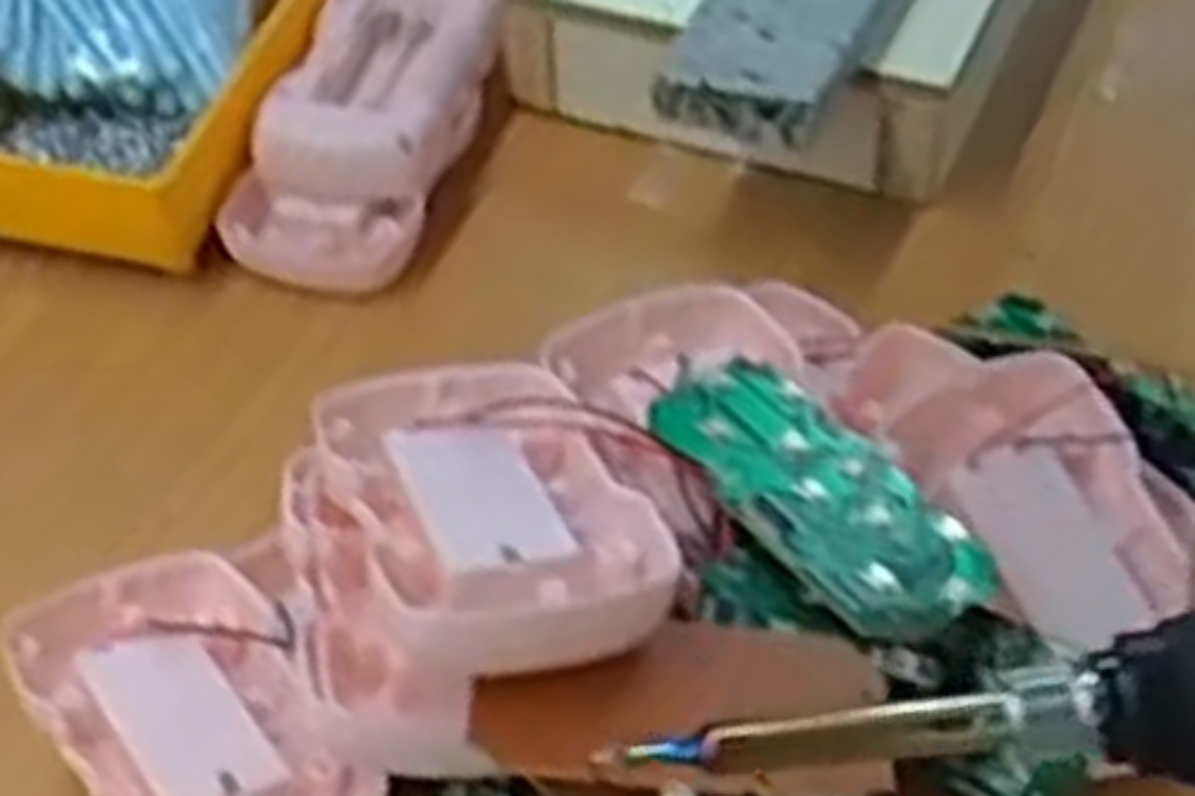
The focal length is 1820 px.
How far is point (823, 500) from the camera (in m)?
0.360
